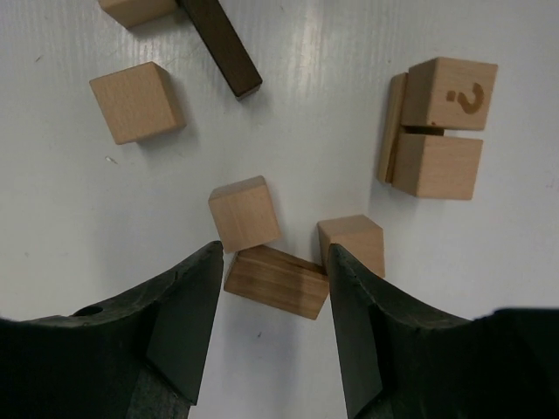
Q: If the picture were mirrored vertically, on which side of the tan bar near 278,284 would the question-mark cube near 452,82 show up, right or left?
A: Right
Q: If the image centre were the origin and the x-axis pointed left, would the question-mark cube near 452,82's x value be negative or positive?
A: Negative
